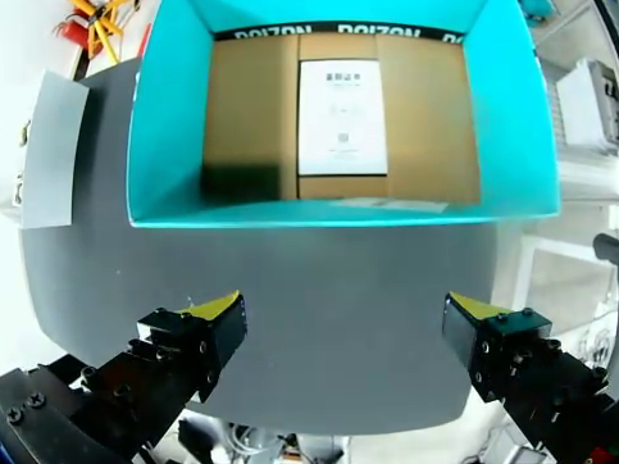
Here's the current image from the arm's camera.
How far does the spot at (415, 77) sit from the teal box seen at (154, 92)? Round it. Answer: 33 cm
which of the spot at (204, 64) and the teal box seen at (154, 92) does the camera see from farther away Answer: the spot at (204, 64)
please estimate depth for the spot at (274, 105)
Round it. Answer: 34 cm
checking depth order, the spot at (415, 77) or the spot at (499, 62) nearer the camera? Answer: the spot at (499, 62)
How far is the white paper sheet seen at (341, 118) from where the picture was taken? Round it. Answer: 33 cm
What is the distance between the camera and the spot at (479, 37)? Round it. Answer: 23 cm
What's the camera's distance to the spot at (158, 30)? Round it. Answer: 20 cm
How far is the spot at (274, 105) away from the spot at (479, 37)? Round it. Answer: 30 cm
